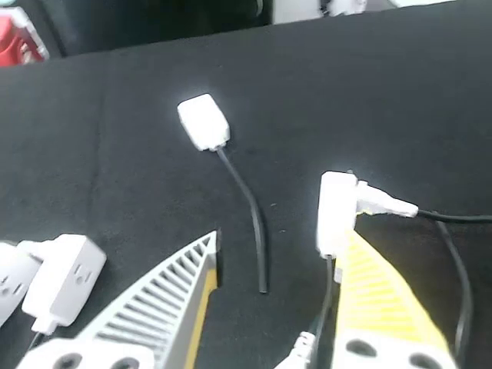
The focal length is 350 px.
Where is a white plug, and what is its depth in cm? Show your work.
Location: (204, 122)
Opposite edges: (187, 132), (221, 112)
Size in pixels = sqrt((221 - 187)^2 + (132 - 112)^2) = 39 px
Actual size ≈ 3.4 cm
Depth = focal length * actual size / size in pixels = 350 * 3.4 / 39 = 30.5 cm
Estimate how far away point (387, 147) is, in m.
0.294
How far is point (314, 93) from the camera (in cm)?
34.4
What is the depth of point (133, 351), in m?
0.073
